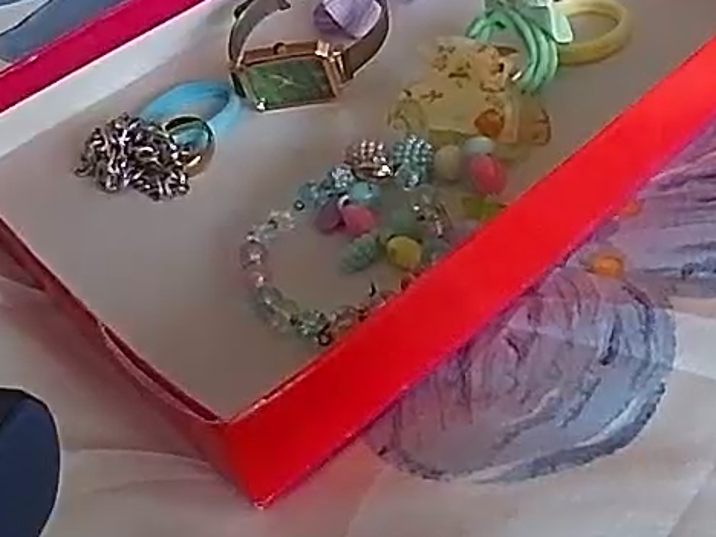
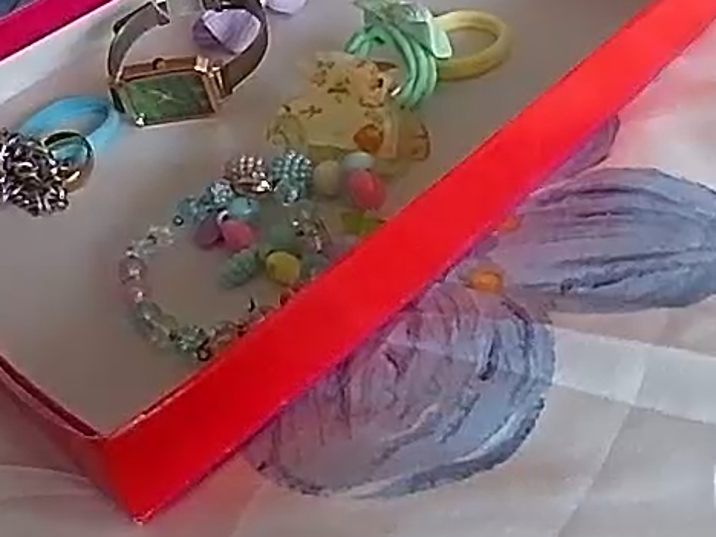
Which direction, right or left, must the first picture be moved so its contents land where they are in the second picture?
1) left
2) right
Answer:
1
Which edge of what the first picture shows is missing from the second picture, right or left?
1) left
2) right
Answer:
1
